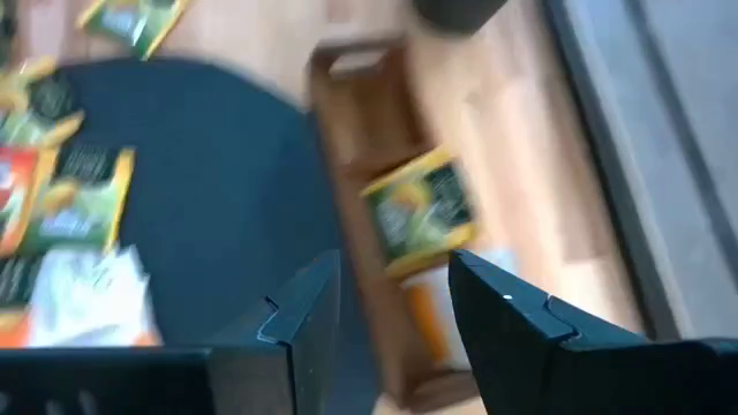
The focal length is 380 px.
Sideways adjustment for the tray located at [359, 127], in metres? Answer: Roughly 0.017 m left for the tray located at [359, 127].
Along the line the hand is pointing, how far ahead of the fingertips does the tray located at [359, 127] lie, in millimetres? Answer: 215 mm more.
